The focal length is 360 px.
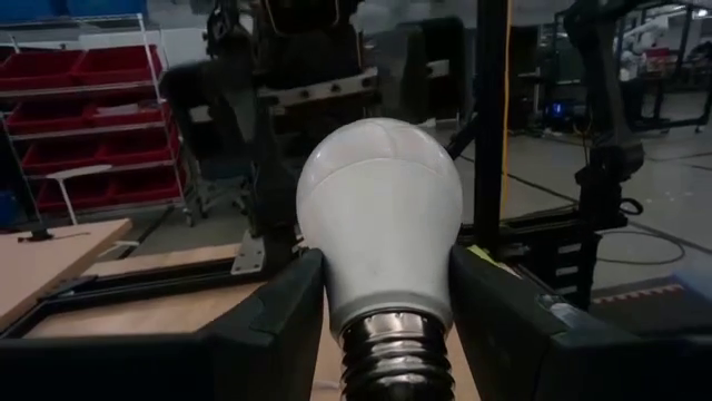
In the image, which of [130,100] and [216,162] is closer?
[216,162]

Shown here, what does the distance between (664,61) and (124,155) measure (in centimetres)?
586.5

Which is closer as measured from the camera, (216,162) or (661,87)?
(216,162)

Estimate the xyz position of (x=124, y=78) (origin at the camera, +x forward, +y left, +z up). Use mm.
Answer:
(3100, 2038, 1088)

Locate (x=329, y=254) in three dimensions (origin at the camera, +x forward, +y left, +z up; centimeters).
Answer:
(10.1, 0.8, -1.4)

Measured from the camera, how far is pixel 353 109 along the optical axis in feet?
0.77

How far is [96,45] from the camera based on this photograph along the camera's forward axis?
10.262 feet

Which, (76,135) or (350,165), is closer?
(350,165)

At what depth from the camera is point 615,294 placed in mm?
1675

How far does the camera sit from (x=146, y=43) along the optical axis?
3122 mm

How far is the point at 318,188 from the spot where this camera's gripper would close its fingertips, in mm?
33

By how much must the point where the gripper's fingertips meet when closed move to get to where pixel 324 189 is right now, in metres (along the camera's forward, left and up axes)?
(0.001, 0.021, 0.023)

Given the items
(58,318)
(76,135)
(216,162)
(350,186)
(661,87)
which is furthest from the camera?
(661,87)

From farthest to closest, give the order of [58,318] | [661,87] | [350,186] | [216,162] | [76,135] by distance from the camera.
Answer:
1. [661,87]
2. [76,135]
3. [58,318]
4. [216,162]
5. [350,186]

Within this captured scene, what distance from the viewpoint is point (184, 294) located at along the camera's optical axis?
1.869ft

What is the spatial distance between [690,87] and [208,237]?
18.319ft

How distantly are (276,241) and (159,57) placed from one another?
3.51 m

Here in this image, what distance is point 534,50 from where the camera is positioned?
4.51 m

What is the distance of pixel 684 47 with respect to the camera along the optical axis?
4107 mm

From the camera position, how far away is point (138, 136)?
3.19m

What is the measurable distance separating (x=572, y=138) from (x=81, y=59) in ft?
18.25

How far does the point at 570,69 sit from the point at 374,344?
17.682 ft

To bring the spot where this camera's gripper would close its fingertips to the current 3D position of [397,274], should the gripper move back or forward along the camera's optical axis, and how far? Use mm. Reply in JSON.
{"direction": "back", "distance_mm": 19}

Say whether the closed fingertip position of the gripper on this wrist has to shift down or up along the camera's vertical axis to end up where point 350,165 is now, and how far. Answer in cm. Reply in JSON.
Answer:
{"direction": "up", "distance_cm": 3.1}

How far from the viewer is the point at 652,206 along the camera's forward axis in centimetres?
266.1

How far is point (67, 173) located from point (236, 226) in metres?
1.33

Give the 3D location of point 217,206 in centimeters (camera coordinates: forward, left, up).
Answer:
(369.6, 144.9, -2.8)
